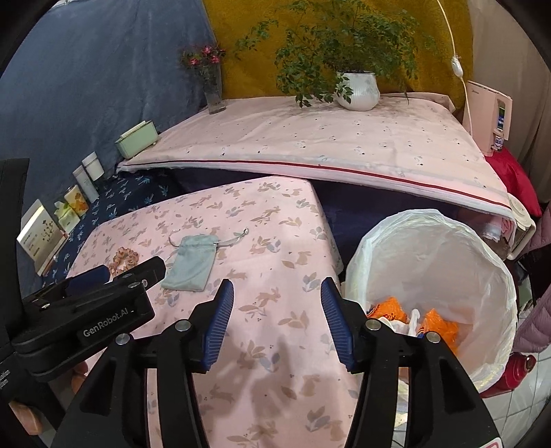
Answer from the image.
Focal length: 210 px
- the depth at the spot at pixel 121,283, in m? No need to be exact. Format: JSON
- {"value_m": 0.09}
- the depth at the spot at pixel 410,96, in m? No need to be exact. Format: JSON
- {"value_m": 0.63}
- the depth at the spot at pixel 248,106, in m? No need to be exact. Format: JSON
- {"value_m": 0.91}
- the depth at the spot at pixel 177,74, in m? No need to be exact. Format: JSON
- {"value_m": 0.84}
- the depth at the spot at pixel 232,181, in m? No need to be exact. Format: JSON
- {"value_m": 0.53}
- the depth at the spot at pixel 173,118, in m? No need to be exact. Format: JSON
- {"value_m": 0.98}
